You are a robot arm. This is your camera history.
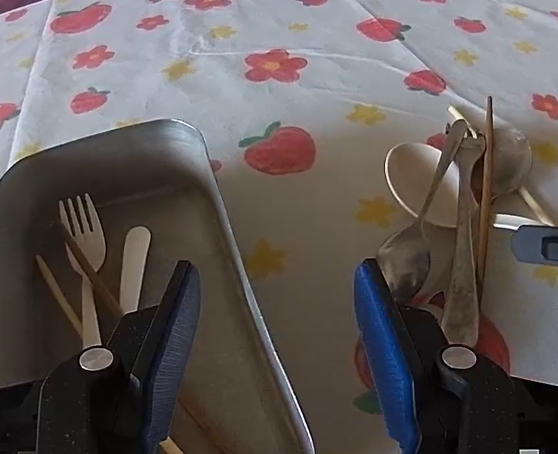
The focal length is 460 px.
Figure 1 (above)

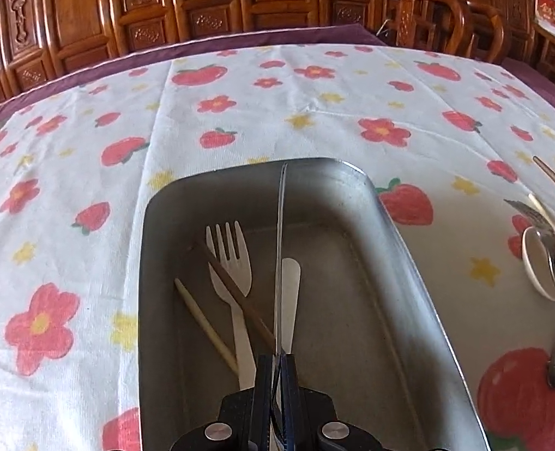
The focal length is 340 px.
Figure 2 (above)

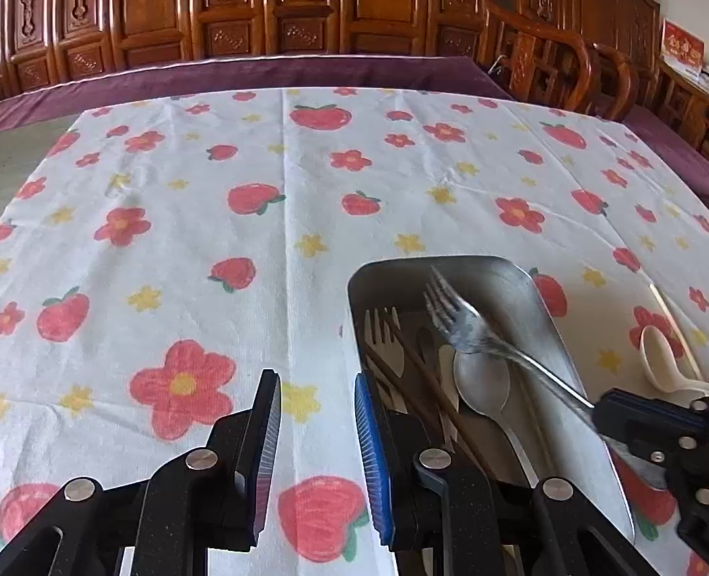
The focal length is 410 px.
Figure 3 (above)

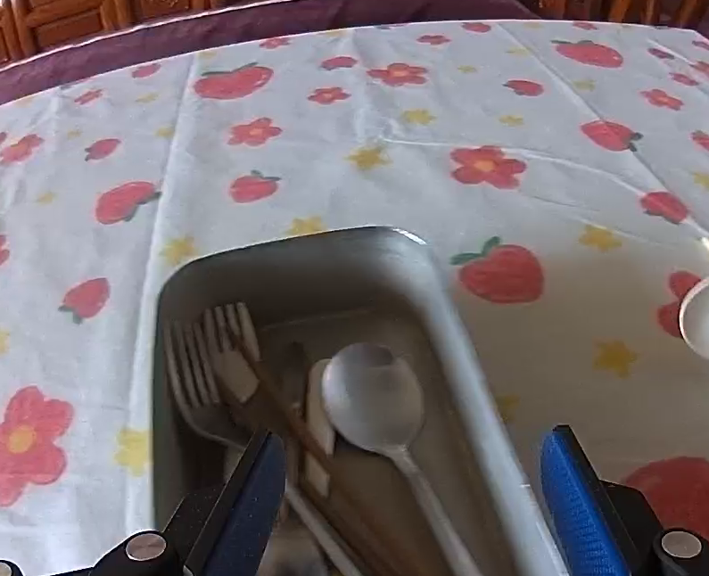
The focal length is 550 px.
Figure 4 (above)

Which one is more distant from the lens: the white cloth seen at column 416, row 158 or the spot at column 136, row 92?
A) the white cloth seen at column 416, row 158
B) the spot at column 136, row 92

B) the spot at column 136, row 92

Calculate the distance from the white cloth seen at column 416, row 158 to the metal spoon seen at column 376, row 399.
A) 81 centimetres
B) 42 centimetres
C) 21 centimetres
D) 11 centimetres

C) 21 centimetres

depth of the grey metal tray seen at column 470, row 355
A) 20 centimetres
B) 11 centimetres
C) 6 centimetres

A) 20 centimetres

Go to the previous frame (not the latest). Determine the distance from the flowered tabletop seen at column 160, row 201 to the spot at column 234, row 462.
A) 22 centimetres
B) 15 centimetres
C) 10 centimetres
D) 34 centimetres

D) 34 centimetres

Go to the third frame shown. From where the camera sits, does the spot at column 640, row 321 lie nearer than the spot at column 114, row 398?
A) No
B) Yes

A) No

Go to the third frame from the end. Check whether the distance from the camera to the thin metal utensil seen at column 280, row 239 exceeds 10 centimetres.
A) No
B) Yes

B) Yes

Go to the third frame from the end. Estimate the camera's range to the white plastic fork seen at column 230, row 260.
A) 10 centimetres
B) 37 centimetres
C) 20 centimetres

C) 20 centimetres

